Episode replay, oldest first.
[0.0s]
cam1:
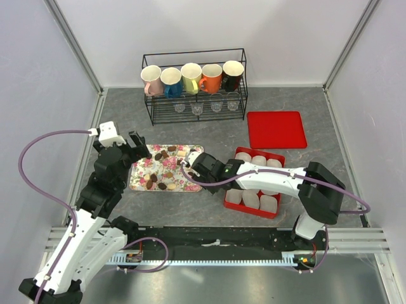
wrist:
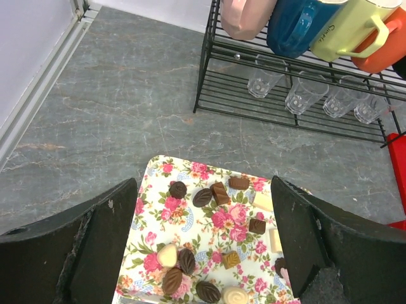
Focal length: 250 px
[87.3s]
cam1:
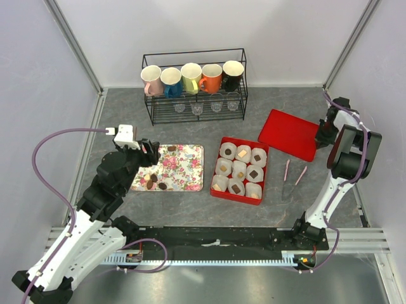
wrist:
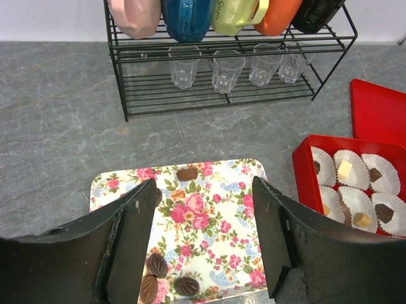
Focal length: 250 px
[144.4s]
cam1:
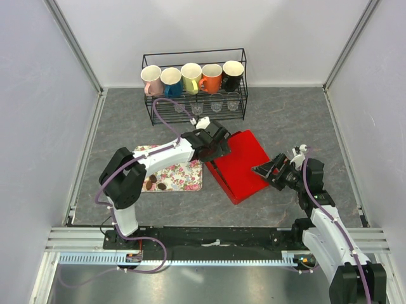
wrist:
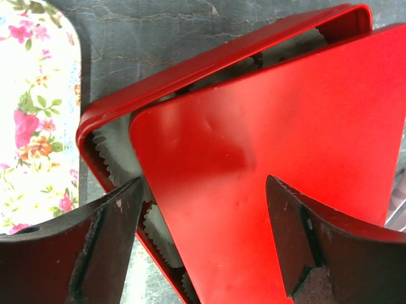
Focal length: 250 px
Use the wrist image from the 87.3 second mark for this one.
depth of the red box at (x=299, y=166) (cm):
46
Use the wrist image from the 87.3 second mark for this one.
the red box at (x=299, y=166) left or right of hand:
right
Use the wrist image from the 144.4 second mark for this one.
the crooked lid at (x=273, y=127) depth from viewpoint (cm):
15
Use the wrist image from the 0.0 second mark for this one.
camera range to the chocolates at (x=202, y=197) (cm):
40
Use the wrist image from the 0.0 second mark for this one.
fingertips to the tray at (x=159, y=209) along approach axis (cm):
10
